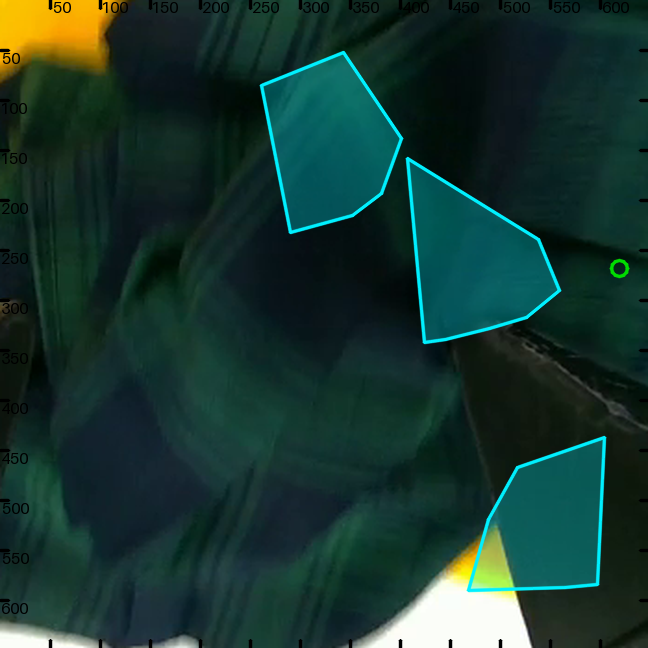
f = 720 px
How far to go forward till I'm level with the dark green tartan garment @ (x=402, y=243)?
0.010 meters.
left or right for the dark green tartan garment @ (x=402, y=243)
Right.
